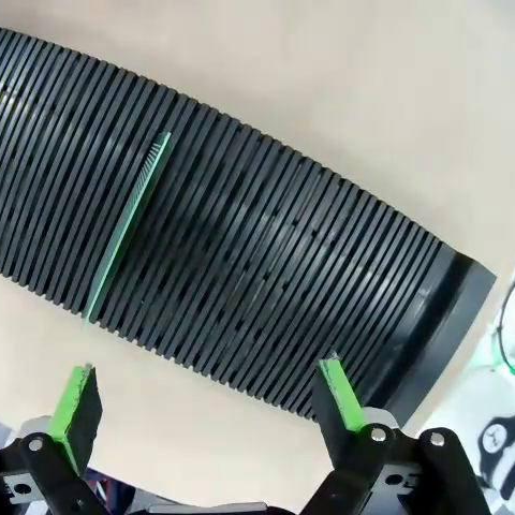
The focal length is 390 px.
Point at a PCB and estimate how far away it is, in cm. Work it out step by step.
Pixel: (130, 222)
Edges: (84, 319), (167, 133)
Apparent size = √((167 − 84)² + (319 − 133)²) = 204 px
Actual size ≈ 14.6 cm
Depth = focal length × actual size ÷ apparent size = 390 × 14.6 ÷ 204 = 27.9 cm
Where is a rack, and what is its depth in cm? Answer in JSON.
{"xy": [295, 279], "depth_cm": 27.0}
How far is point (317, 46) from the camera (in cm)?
25.6
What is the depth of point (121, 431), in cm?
31.6
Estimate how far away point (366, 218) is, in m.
0.260
